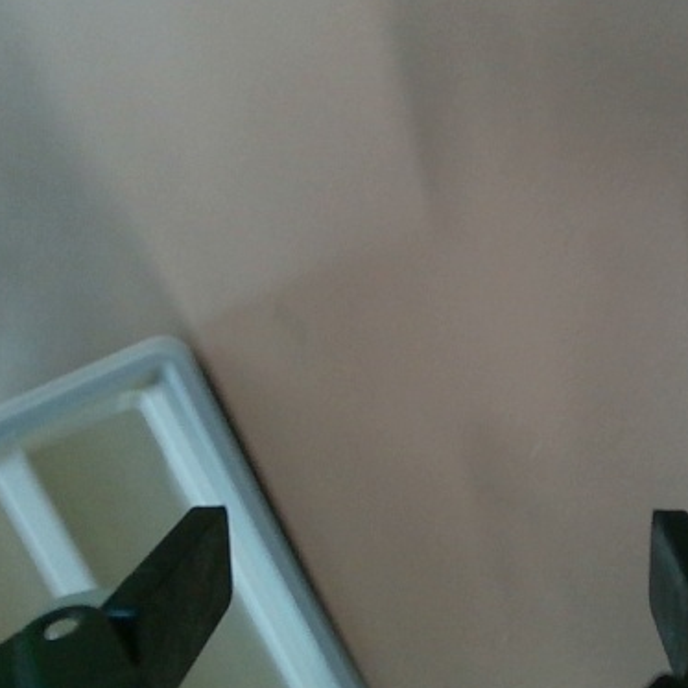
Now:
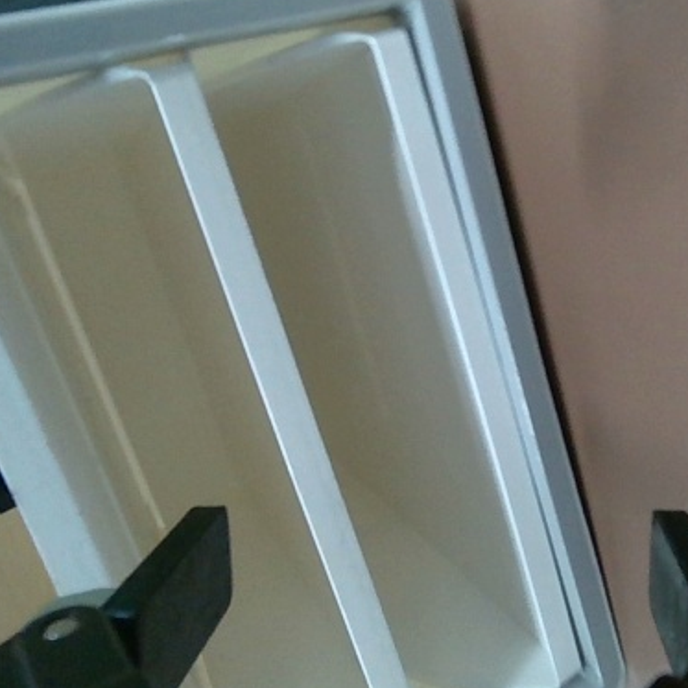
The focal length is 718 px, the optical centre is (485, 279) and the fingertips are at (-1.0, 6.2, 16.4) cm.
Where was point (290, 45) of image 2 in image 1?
[83, 417]
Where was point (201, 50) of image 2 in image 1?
[26, 437]
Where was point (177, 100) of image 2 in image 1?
[14, 474]
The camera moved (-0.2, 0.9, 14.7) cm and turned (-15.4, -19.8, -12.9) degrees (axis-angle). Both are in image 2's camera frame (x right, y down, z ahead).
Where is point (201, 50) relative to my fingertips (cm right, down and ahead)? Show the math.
Same point in image 1: (26, 437)
Lens distortion: small
With the camera's turn undone = (26, 437) rotated by (15.4, 19.8, 12.9) degrees = (323, 168)
Shift in x = 323 − 201 = 122 px
Pixels from centre = 323 − 485 = -162 px
Depth = (focal length × move right − pixels from centre × move ahead) ÷ shift = (718 × (-0.2) − (-162) × 14.7) ÷ 122 = (-143.6 − (-2381.4)) ÷ 122 = 2237.8 ÷ 122 = 18.3 cm
Right of the camera = (x − centre x) × depth ÷ focal length = (201 − 485) × 18.3 ÷ 718 = -7.2 cm
Down from the camera = (y − centre y) × depth ÷ focal length = (50 − 279) × 18.3 ÷ 718 = -5.8 cm
From the fingertips = (right, down, depth) − fingertips = (-7.2, -5.8, 18.3) − (-1.0, 6.2, 16.4) = (-6.2, -12.0, 1.9) cm
Is that point where the fingertips would close? no
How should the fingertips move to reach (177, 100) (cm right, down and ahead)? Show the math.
Same point in image 1: (14, 474)
Lens distortion: small
With the camera's turn undone = (14, 474) rotated by (15.4, 19.8, 12.9) degrees = (312, 196)
Shift in x = 312 − 177 = 135 px
Pixels from centre = 312 − 485 = -173 px
Depth = (focal length × move right − pixels from centre × move ahead) ÷ shift = (718 × (-0.2) − (-173) × 14.7) ÷ 135 = (-143.6 − (-2543.1)) ÷ 135 = 2399.5 ÷ 135 = 17.8 cm
Right of the camera = (x − centre x) × depth ÷ focal length = (177 − 485) × 17.8 ÷ 718 = -7.6 cm
Down from the camera = (y − centre y) × depth ÷ focal length = (100 − 279) × 17.8 ÷ 718 = -4.4 cm
From the fingertips = (right, down, depth) − fingertips = (-7.6, -4.4, 17.8) − (-1.0, 6.2, 16.4) = (-6.6, -10.6, 1.4) cm
Is that point where the fingertips would close? no
